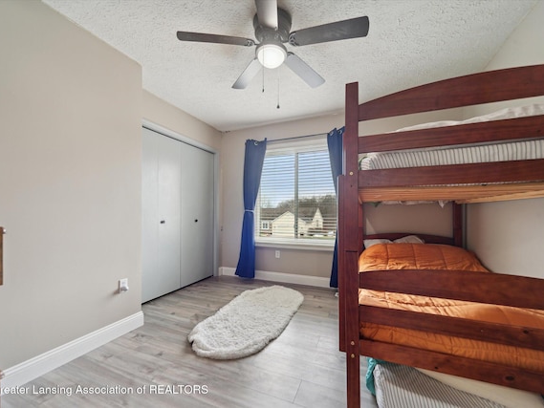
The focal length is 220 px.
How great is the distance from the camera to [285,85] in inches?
92.3

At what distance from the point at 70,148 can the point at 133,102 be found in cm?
70

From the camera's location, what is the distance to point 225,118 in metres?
3.13

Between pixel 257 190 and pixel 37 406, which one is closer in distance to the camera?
pixel 37 406

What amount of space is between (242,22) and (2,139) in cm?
166

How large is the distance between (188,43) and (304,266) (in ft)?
9.30

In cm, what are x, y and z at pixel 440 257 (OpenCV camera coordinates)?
(157, 50, 212)

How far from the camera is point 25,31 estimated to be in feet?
4.37

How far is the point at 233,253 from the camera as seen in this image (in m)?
3.56

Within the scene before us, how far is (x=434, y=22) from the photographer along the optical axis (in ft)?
5.21

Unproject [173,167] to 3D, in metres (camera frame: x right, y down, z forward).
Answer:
(-1.28, -0.47, 2.84)

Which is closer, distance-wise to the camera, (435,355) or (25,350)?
(435,355)

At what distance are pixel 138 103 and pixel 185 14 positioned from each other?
89cm

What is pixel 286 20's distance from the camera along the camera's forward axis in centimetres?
149

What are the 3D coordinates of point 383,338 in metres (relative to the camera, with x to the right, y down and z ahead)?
(0.48, 0.59, 0.98)

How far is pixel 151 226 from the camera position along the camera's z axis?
256 centimetres

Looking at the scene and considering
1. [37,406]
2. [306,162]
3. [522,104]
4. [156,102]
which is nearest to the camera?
[37,406]

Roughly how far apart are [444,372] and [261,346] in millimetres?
1166

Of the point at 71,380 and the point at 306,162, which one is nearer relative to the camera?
the point at 71,380

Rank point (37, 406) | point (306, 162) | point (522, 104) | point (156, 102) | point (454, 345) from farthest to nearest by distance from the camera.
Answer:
point (306, 162) → point (156, 102) → point (522, 104) → point (37, 406) → point (454, 345)

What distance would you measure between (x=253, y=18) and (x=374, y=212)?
235 cm

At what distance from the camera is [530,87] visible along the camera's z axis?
830mm

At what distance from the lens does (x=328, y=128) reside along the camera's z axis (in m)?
3.08
